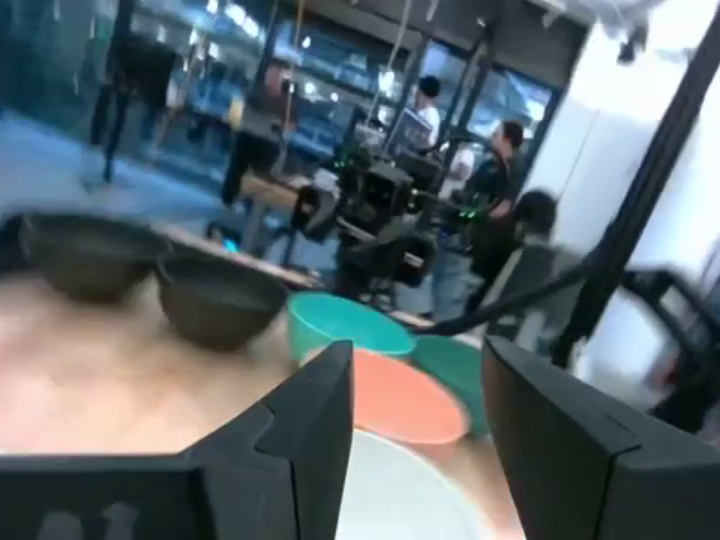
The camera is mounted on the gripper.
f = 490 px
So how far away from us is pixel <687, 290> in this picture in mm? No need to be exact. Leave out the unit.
743
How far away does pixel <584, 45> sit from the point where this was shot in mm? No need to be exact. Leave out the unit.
3391
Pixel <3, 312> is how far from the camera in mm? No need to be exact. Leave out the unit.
466
